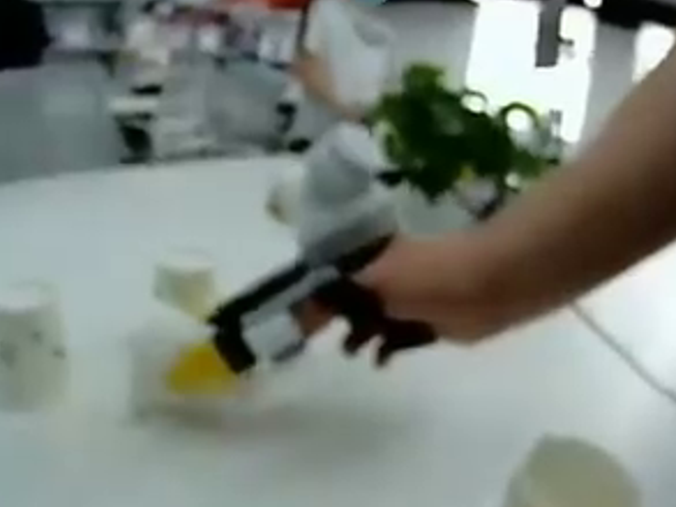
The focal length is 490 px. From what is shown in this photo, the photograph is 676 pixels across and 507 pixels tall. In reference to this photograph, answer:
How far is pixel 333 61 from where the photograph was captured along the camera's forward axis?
153.8 centimetres

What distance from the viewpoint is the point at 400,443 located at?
0.352 m

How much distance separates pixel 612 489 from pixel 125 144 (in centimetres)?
287.3

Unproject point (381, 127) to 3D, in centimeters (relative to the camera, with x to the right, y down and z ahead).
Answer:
(9.1, -24.6, 94.4)

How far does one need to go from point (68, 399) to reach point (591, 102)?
5.514m

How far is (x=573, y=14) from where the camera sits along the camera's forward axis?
14.964 ft

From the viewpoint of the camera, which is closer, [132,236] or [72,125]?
[132,236]

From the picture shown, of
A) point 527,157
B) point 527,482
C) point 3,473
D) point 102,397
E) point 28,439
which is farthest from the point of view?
point 527,157

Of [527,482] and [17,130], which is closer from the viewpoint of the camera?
[527,482]

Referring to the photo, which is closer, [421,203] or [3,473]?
[3,473]

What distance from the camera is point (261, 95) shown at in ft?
8.765

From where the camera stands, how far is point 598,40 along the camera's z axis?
4.429 meters

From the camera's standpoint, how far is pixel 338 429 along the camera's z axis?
35.4 cm

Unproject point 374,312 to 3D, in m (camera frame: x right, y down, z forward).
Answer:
(0.023, 0.035, 0.299)

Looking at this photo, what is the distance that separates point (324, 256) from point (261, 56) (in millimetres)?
4834

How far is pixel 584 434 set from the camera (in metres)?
0.396

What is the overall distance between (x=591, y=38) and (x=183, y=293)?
18.391ft

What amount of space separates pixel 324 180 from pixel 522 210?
0.374 ft

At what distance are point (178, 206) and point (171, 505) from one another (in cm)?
64.9

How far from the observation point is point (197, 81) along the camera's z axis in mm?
2620

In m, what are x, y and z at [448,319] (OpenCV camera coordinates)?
(0.066, 0.037, 0.285)

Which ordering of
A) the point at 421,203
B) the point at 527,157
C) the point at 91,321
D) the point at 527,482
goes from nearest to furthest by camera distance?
the point at 527,482 < the point at 91,321 < the point at 527,157 < the point at 421,203

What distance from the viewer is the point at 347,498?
0.291 meters
